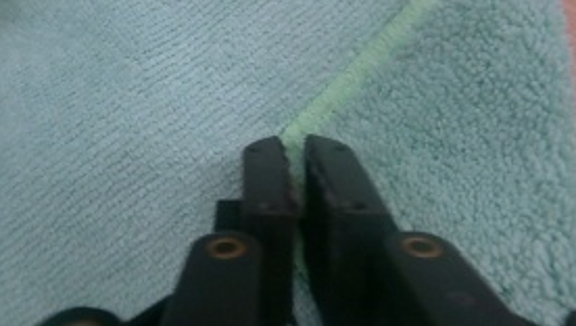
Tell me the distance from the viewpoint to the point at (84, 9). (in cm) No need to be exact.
12 cm
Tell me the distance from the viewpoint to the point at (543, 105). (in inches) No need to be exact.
4 in
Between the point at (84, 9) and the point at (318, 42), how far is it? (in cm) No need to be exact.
7 cm
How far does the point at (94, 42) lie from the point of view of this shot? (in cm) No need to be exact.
12 cm
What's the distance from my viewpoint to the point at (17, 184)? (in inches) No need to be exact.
4 in
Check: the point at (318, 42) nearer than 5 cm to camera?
no
